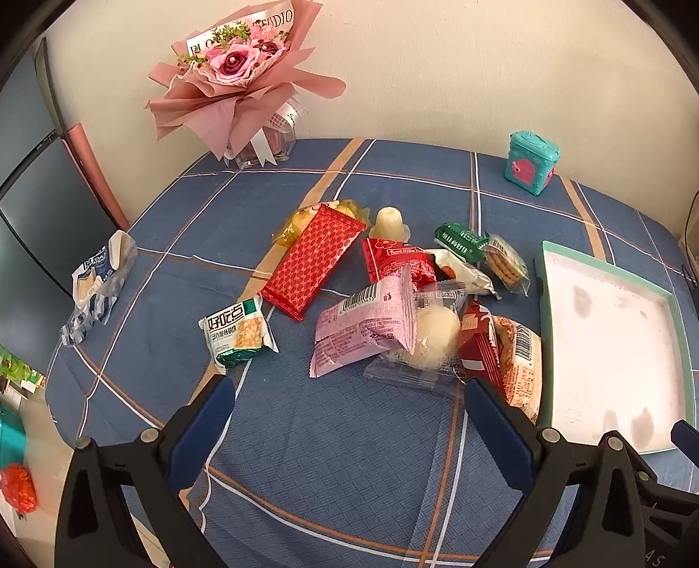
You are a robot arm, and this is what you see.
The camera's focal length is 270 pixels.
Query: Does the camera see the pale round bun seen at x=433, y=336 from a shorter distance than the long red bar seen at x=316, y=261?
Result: Yes
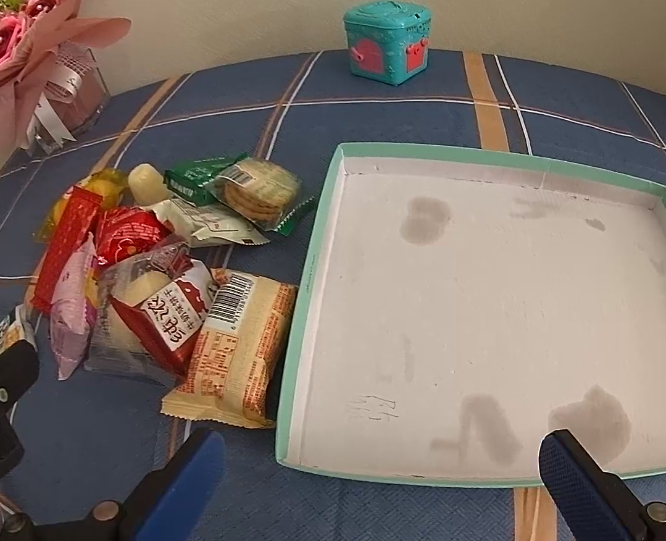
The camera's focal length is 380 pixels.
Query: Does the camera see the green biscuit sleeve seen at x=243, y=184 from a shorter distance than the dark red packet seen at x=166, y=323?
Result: No
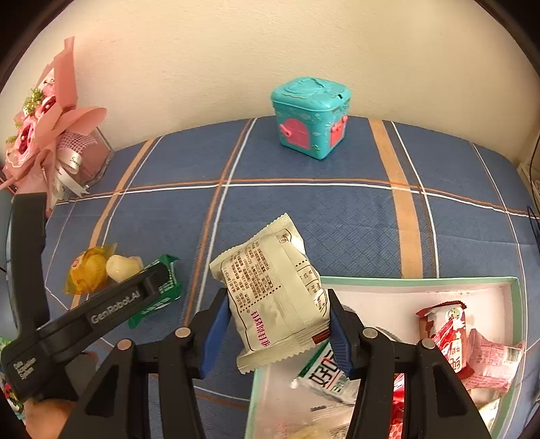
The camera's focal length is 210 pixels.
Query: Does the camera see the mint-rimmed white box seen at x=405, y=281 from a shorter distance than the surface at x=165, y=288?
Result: Yes
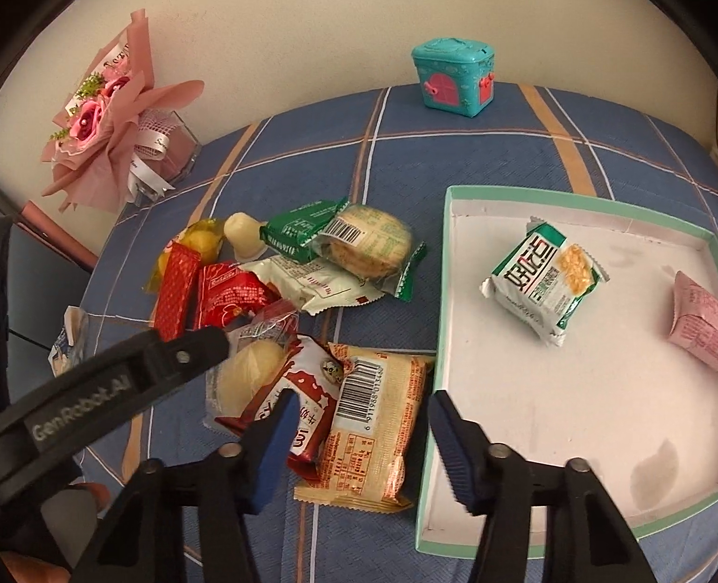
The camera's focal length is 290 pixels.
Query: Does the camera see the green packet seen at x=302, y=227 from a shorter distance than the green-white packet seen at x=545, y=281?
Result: No
